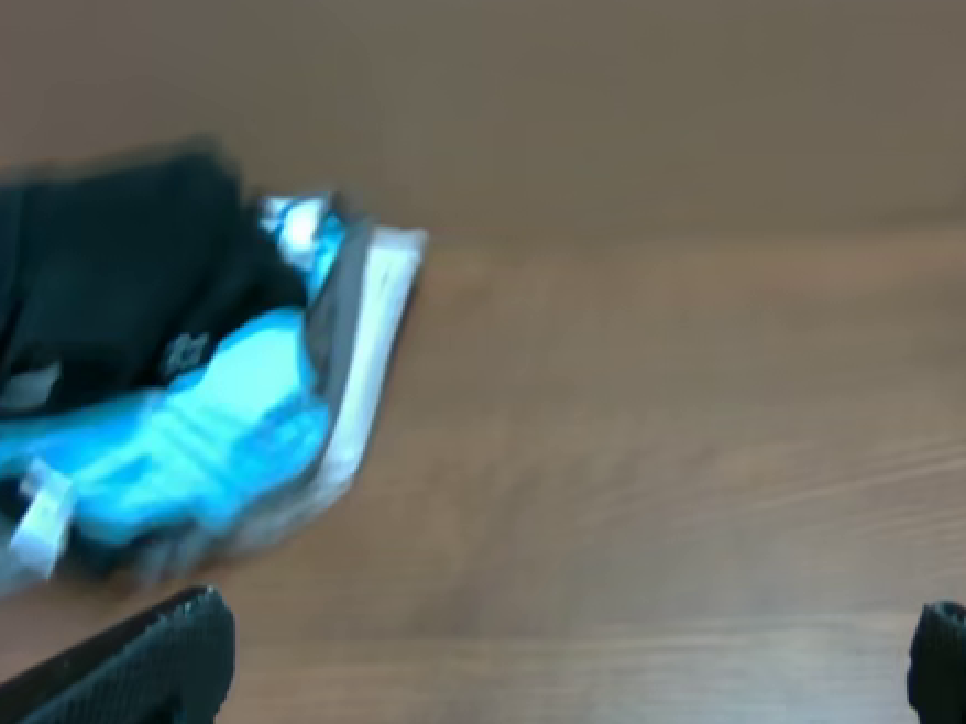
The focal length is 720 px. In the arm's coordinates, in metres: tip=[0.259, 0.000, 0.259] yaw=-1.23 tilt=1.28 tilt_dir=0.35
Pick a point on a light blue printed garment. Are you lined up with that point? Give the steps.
Light blue printed garment: at (170, 454)
Spot straight below the gripper: below the picture
Error right in the picture ≈ -0.212 m
Error up in the picture ≈ 0.193 m
Picture right, in the arm's axes = (cos(yaw), sin(yaw)) = (cos(-1.23), sin(-1.23)) = (0.334, -0.942)
Picture up, in the arm's axes = (-sin(yaw), cos(yaw)) = (0.942, 0.334)
Move = error right × picture right + error up × picture up = -0.212 × (0.334, -0.942) + 0.193 × (0.942, 0.334) = (0.111, 0.264) m
Target = tip + move = (0.259, 0.000) + (0.111, 0.264) = (0.370, 0.264) m
Length of the move = √(0.111² + 0.264²) = 0.286 m
Lined up (within 0.02 m)? 0.286 ≥ 0.02, so no
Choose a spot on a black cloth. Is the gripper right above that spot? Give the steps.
Black cloth: at (93, 276)
Spot straight below the gripper: below the picture
Error right in the picture ≈ -0.257 m
Error up in the picture ≈ 0.262 m
Picture right, in the arm's axes = (cos(yaw), sin(yaw)) = (cos(-1.23), sin(-1.23)) = (0.334, -0.942)
Picture up, in the arm's axes = (-sin(yaw), cos(yaw)) = (0.942, 0.334)
Move = error right × picture right + error up × picture up = -0.257 × (0.334, -0.942) + 0.262 × (0.942, 0.334) = (0.161, 0.330) m
Target = tip + move = (0.259, 0.000) + (0.161, 0.330) = (0.420, 0.330) m
Length of the move = √(0.161² + 0.330²) = 0.367 m
Lined up (within 0.02 m)? 0.367 ≥ 0.02, so no
